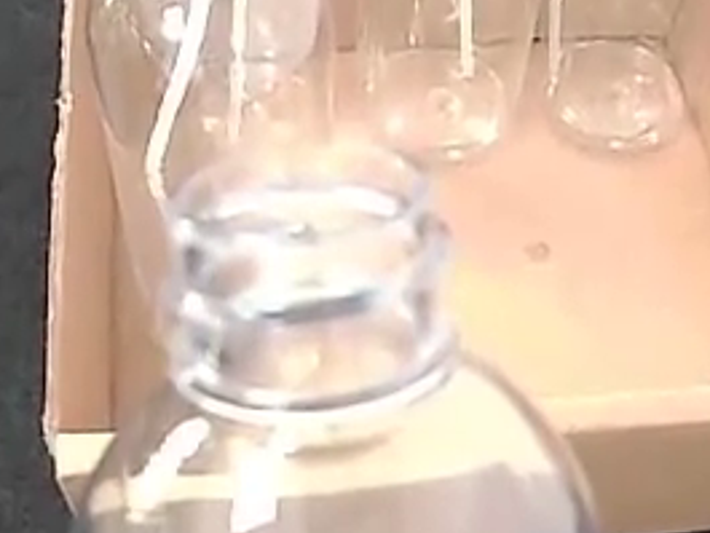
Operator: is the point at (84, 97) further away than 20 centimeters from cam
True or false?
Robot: True.
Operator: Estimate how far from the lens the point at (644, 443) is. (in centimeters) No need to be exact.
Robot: 20 centimeters, roughly.
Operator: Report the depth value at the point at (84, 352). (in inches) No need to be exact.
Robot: I'd say 9 inches.
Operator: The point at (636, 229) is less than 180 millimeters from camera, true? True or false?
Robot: False.
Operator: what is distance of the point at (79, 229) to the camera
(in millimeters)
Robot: The point at (79, 229) sits about 228 millimeters away.
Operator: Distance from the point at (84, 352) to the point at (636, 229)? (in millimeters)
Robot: About 127 millimeters apart.
